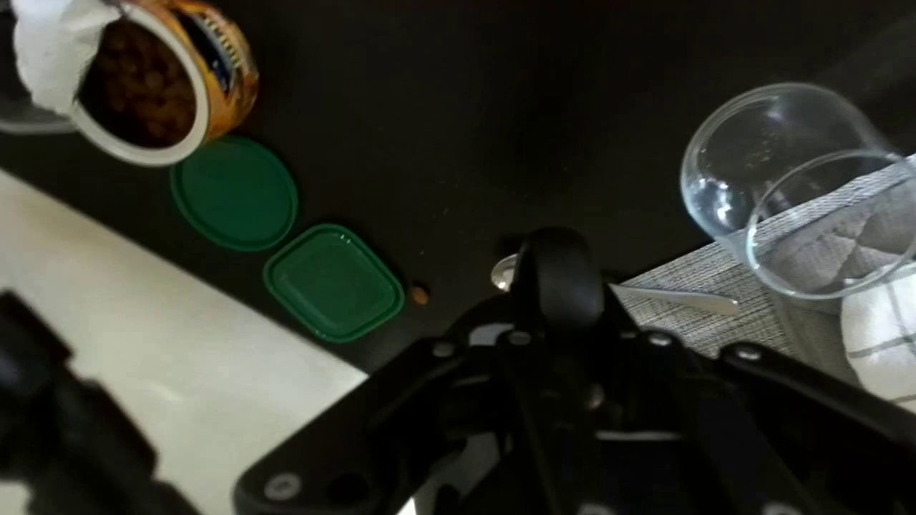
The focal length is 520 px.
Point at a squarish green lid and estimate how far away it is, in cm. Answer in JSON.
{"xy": [334, 283], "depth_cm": 39.5}
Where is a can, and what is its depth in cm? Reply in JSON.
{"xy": [232, 94], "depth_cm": 29.4}
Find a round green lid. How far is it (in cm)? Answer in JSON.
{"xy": [237, 197], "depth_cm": 36.8}
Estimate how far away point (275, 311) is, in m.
0.423
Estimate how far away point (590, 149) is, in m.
0.325
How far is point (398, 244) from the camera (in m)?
0.376
